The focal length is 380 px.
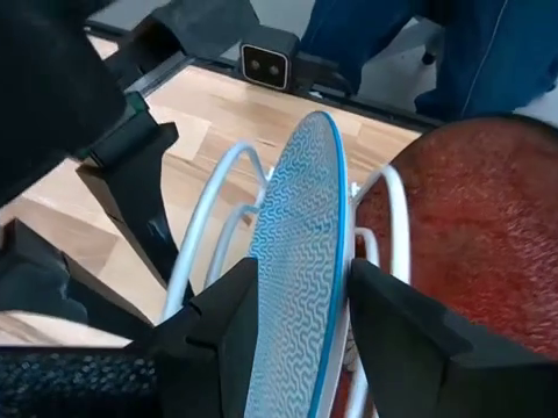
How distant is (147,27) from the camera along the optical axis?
0.397 ft

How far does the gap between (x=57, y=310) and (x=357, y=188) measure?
25.3 cm

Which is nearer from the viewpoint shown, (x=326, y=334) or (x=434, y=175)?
(x=326, y=334)

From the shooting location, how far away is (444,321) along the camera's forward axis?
6.9 centimetres

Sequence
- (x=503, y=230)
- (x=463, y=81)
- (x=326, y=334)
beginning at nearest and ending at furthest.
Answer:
1. (x=326, y=334)
2. (x=503, y=230)
3. (x=463, y=81)

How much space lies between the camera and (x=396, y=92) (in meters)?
1.138

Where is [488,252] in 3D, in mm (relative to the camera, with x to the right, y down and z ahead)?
(88, 18, 162)

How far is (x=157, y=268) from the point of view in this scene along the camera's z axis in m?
0.144

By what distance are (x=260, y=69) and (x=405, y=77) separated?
3.080ft

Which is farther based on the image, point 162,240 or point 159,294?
point 159,294

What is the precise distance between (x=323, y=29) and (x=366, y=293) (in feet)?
2.820

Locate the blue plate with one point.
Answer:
(303, 256)

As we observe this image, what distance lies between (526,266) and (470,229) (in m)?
0.036

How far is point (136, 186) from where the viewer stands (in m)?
0.122

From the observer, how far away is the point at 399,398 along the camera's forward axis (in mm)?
73

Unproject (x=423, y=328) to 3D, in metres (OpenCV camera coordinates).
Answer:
(0.025, 0.021, 0.066)

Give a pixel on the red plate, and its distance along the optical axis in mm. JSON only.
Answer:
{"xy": [487, 243], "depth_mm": 164}

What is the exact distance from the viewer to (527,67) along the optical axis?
2.052 ft

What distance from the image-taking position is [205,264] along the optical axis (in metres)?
0.312
